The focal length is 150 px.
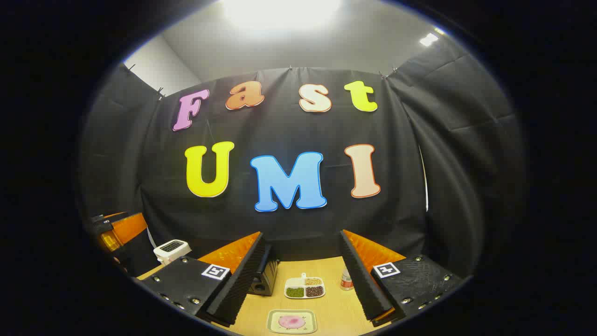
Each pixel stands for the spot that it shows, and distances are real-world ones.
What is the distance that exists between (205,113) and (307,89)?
1.998ft

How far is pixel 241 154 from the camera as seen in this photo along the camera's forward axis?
684mm

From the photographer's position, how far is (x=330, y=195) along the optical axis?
70.5cm

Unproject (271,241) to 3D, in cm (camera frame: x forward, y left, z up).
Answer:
(67.2, 14.7, -40.4)

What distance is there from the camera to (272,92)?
0.72 m

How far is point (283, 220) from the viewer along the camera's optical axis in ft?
2.25

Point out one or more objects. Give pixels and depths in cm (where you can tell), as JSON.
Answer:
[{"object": "table", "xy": [336, 308]}, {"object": "small bottle", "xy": [346, 279], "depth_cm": 38.0}, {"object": "oven", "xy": [263, 279], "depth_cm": 35.4}, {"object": "white appliance", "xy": [171, 251]}, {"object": "small square plate", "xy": [292, 322]}]

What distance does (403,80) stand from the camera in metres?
0.68

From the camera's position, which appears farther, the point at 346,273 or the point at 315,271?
the point at 315,271

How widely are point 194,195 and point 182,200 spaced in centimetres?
9.7

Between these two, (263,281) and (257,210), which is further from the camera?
(257,210)

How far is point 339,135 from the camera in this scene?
0.73 m

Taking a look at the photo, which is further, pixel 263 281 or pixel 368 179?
pixel 368 179

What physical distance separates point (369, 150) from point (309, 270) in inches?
29.85

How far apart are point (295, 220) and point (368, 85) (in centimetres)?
107.2

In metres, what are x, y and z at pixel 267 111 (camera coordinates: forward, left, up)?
(0.711, 0.176, 0.355)

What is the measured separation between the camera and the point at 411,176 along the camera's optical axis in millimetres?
689

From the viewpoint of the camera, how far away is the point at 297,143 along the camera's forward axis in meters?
0.71
